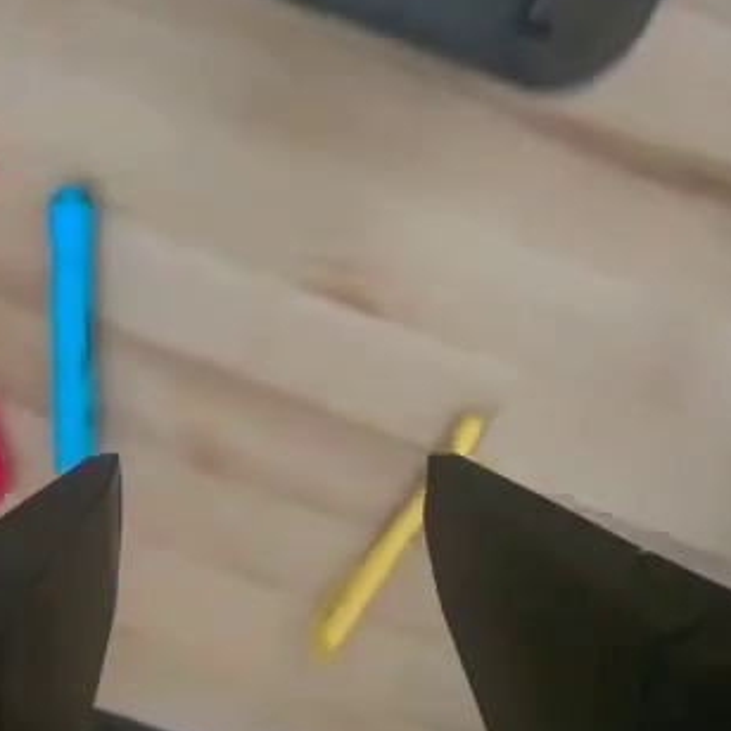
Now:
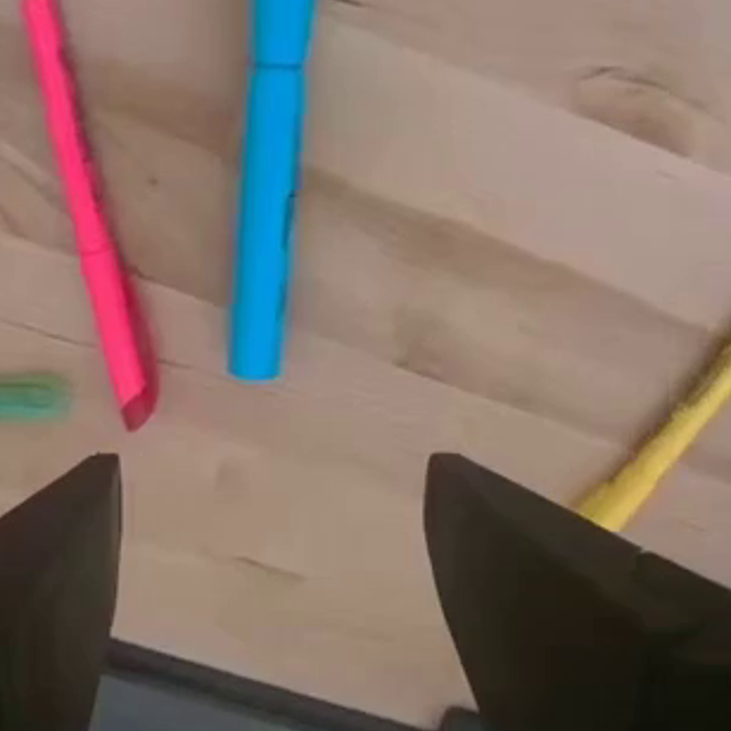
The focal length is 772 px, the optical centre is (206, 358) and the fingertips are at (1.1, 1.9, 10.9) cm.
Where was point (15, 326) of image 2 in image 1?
out of view
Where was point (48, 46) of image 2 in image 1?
out of view
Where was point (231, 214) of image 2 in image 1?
[49, 354]
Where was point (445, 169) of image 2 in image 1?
[207, 327]
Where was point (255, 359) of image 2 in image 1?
[69, 455]
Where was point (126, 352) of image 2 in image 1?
out of view
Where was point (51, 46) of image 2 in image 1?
out of view
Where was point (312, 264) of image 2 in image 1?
[116, 393]
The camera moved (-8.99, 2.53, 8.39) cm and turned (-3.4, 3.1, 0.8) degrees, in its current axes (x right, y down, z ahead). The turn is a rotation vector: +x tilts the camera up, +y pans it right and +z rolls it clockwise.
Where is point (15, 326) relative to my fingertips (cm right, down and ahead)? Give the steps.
Same point in image 1: out of view, so can't triangulate
Depth ~ 25.9 cm
Right of the camera = (x - centre x) * depth / focal length = (15 - 206) * 25.9 / 772 = -6.4 cm
Down from the camera = (y - centre y) * depth / focal length = (326 - 358) * 25.9 / 772 = -1.1 cm
Offset = (right, down, depth) - fingertips = (-6.4, -1.1, 25.9) - (1.1, 1.9, 10.9) = (-7.5, -3.0, 15.0) cm
Between the fingers? no
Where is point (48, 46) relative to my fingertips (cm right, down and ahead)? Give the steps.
Same point in image 1: out of view, so can't triangulate
Depth ~ 21.7 cm
Right of the camera = (x - centre x) * depth / focal length = (48 - 206) * 21.7 / 772 = -4.4 cm
Down from the camera = (y - centre y) * depth / focal length = (46 - 358) * 21.7 / 772 = -8.8 cm
Offset = (right, down, depth) - fingertips = (-4.4, -8.8, 21.7) - (1.1, 1.9, 10.9) = (-5.5, -10.7, 10.8) cm
Between the fingers? no
